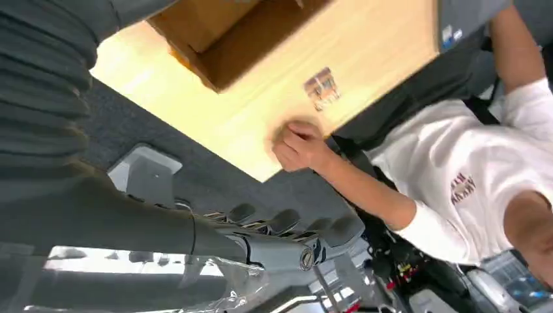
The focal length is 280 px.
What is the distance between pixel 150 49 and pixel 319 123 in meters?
0.336

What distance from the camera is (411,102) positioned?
33.59 inches

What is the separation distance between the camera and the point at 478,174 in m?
0.727

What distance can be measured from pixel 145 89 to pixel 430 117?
2.653 feet

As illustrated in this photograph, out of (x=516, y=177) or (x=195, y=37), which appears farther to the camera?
(x=516, y=177)

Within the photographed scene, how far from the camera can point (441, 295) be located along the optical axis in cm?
143.8

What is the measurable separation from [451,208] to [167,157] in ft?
4.053

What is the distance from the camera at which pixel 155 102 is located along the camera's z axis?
1.220 feet

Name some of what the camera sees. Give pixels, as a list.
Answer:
- card (322, 88)

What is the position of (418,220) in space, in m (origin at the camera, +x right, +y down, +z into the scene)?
(0.333, 0.145, 0.661)

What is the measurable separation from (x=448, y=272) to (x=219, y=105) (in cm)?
162.6

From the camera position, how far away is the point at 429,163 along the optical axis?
81.5 cm

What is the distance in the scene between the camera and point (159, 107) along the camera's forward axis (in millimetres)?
381

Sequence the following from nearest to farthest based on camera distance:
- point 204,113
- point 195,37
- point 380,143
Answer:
point 195,37 → point 204,113 → point 380,143

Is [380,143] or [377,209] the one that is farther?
[380,143]

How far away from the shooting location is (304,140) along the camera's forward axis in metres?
0.518

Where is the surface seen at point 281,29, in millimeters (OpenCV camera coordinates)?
(4, -105, 229)

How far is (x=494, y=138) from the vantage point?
737mm
